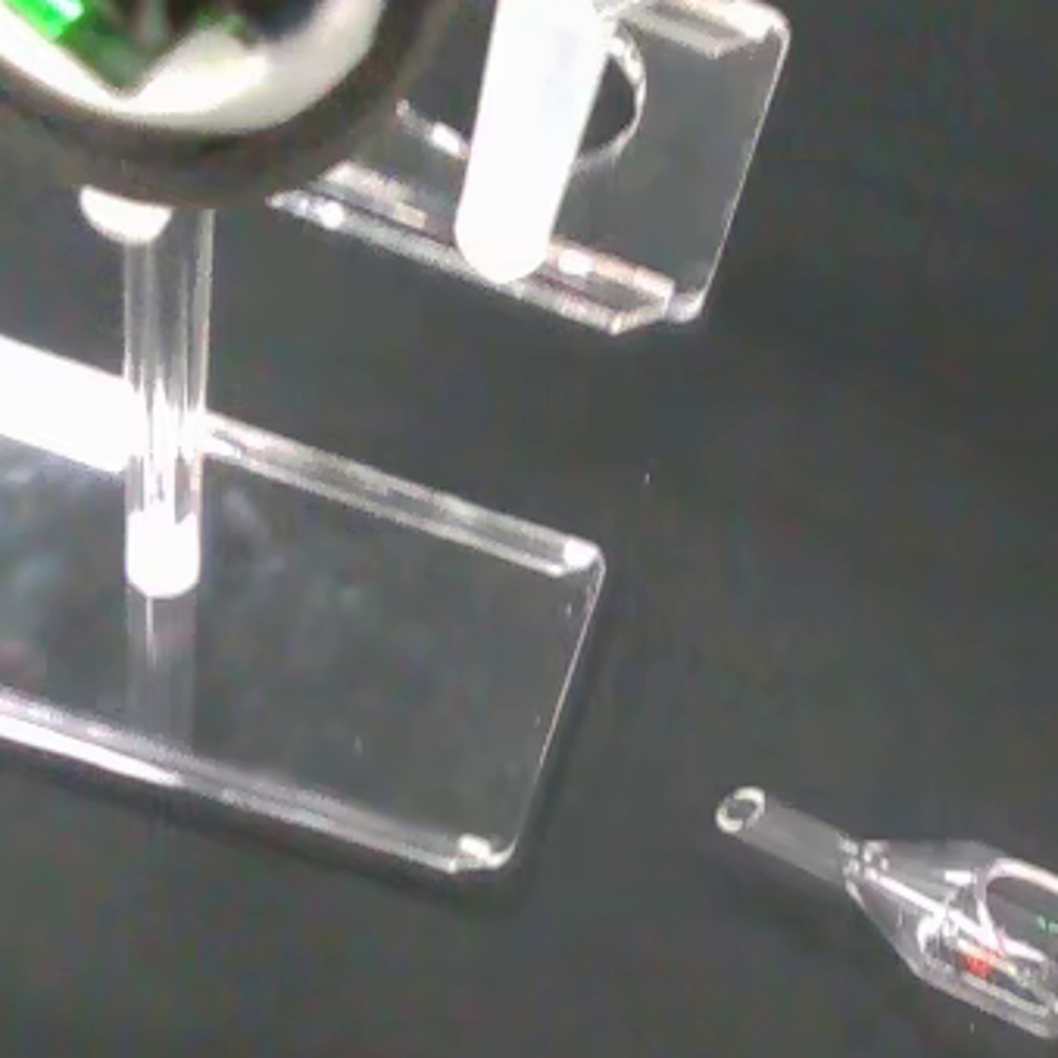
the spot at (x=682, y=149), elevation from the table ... 18.6 centimetres
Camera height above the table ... 41.2 centimetres
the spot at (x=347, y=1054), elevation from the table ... 0.0 centimetres
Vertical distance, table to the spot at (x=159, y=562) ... 1.6 centimetres
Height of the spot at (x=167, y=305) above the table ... 10.5 centimetres
